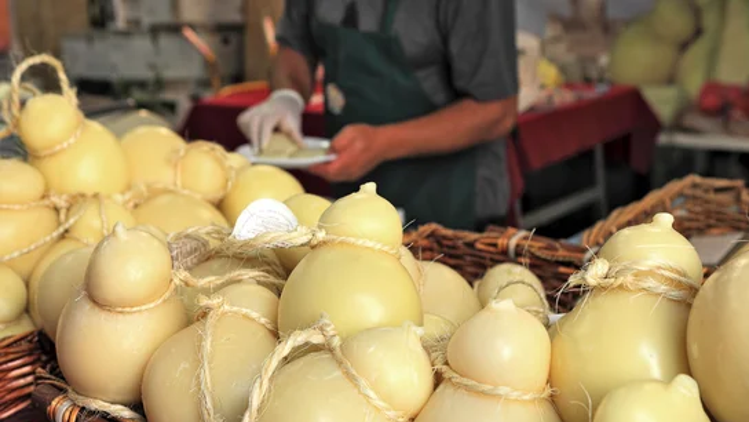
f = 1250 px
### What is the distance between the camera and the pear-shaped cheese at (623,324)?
About 120.2 cm.

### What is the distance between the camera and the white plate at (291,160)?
About 226.0 cm.

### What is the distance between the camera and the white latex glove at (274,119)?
About 258.3 cm.

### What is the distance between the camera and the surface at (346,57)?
About 284.3 cm.

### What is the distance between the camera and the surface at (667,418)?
About 107.1 cm.

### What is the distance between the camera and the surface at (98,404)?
About 140.6 cm.

